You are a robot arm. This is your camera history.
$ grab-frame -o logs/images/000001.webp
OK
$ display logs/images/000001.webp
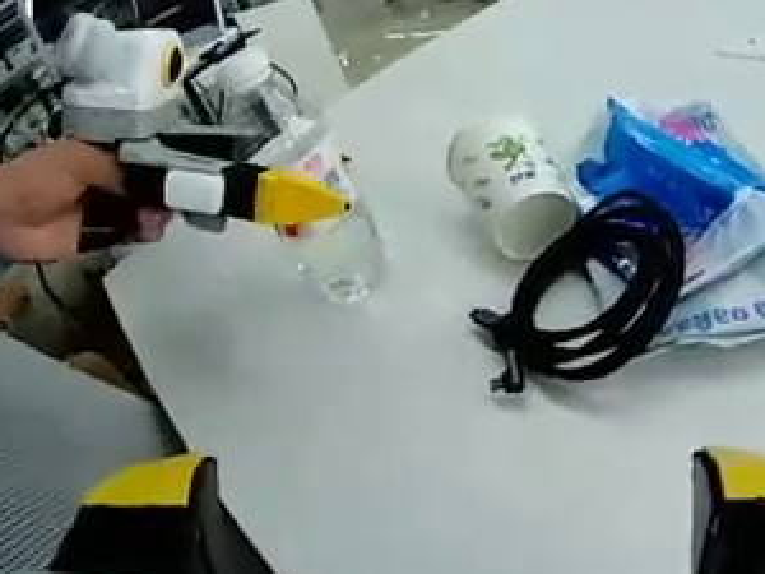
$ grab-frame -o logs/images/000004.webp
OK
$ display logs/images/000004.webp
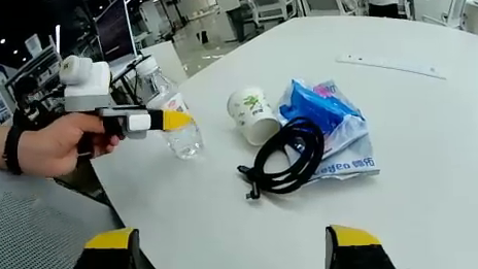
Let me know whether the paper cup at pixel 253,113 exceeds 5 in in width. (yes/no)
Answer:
no
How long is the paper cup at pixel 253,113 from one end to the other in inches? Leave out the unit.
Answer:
3.6
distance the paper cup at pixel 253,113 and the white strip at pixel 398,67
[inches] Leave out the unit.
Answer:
14.9
